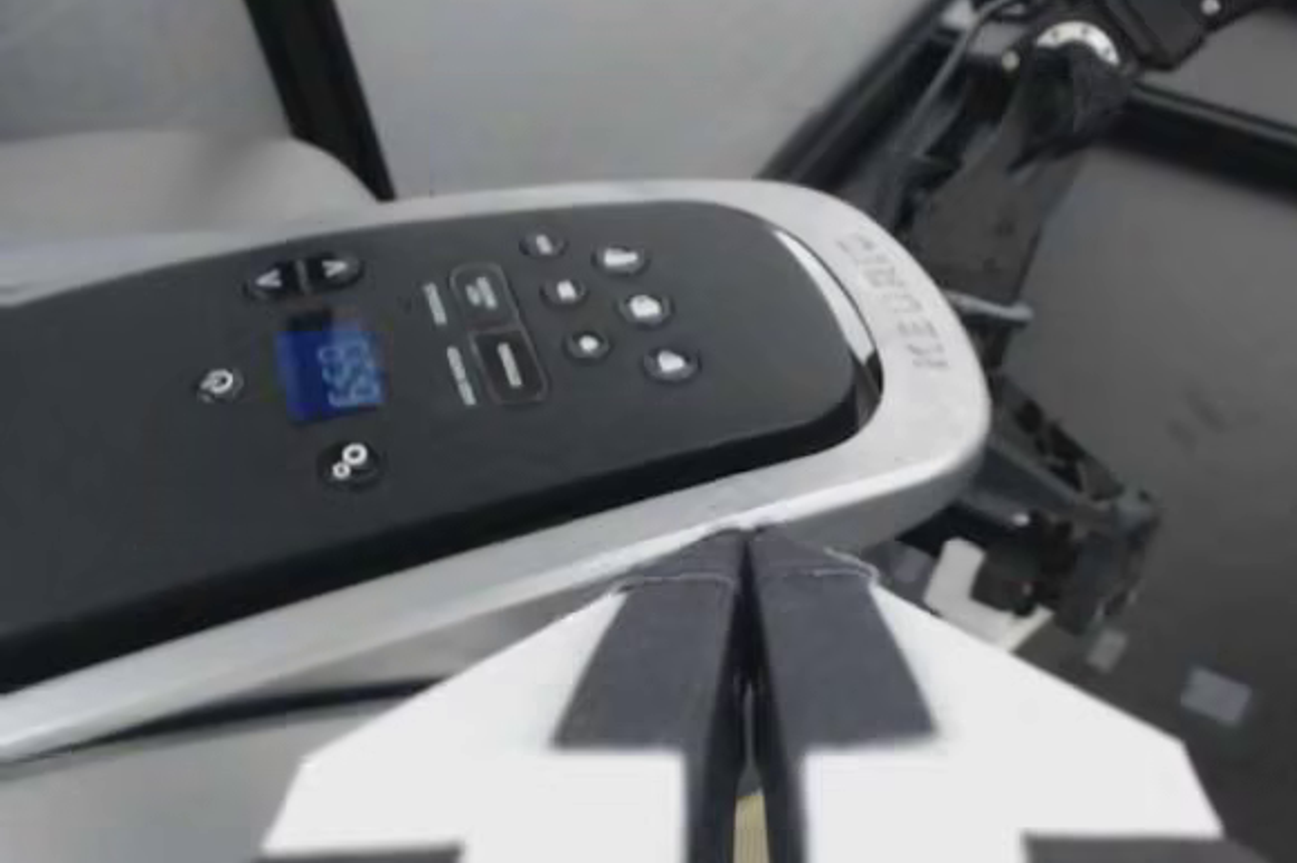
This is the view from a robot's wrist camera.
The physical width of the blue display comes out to 17 mm.
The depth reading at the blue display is 255 mm.
